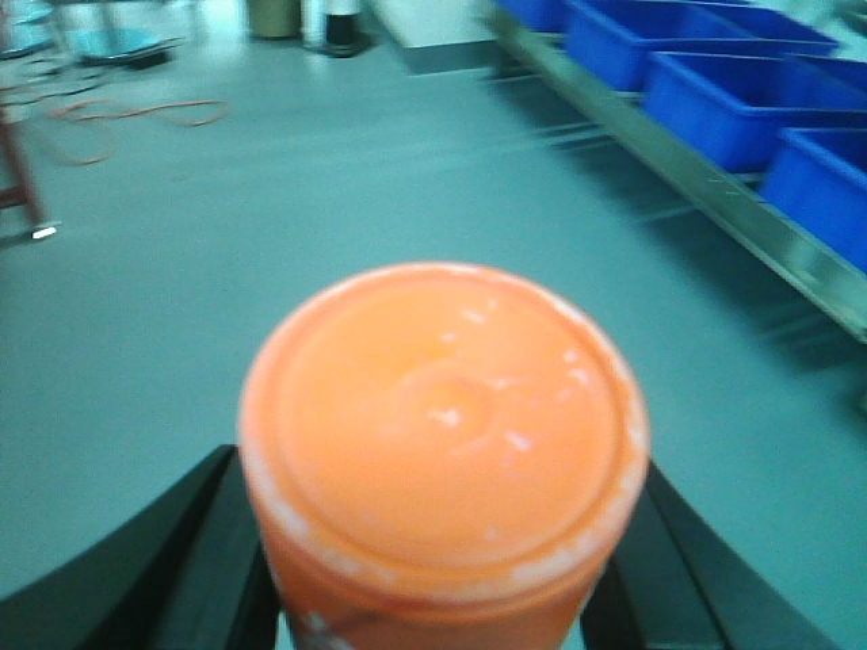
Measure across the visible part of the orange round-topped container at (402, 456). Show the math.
Actual span ≈ 5.4 cm
Opposite edges: (241, 456), (648, 456)
Span in the image = 648 - 241 = 407 px
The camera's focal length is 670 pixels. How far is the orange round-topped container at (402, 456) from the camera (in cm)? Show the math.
Depth = focal length × actual span / span in the image = 670 × 5.4 / 407 = 8.9 cm
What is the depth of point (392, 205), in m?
2.007
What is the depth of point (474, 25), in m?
2.669
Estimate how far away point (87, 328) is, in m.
1.560
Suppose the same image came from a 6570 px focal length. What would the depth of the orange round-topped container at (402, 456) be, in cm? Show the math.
Depth = focal length × actual span / span in the image = 6570 × 5.4 / 407 = 87.2 cm
